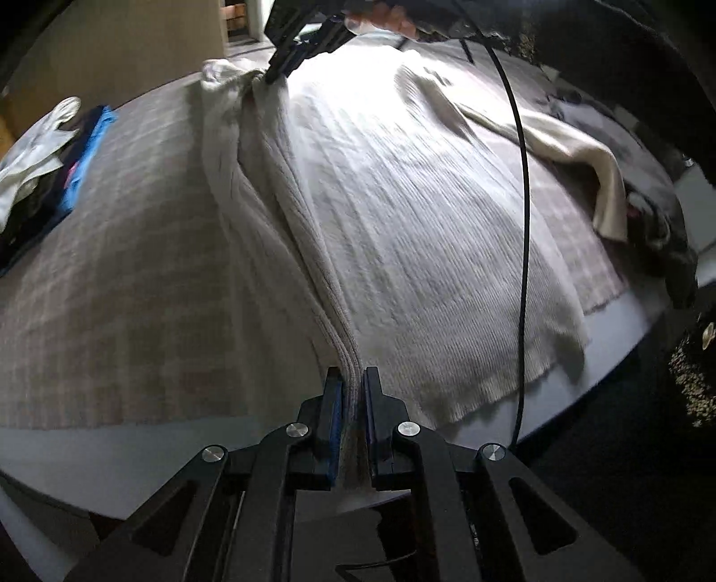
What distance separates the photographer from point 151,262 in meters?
0.15

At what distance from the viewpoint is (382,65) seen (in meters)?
0.26

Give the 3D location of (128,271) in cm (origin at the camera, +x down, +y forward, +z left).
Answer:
(-2.2, 14.6, 16.2)

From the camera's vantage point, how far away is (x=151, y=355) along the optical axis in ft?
0.44

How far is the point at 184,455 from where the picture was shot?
0.12 meters

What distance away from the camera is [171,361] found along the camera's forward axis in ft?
0.44

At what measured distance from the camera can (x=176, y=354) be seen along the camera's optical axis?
134mm

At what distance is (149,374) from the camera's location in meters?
0.13

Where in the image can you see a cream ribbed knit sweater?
[403, 215]

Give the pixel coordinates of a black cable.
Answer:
[526, 224]

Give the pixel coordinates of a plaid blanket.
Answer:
(112, 269)

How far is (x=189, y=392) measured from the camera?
0.420 feet
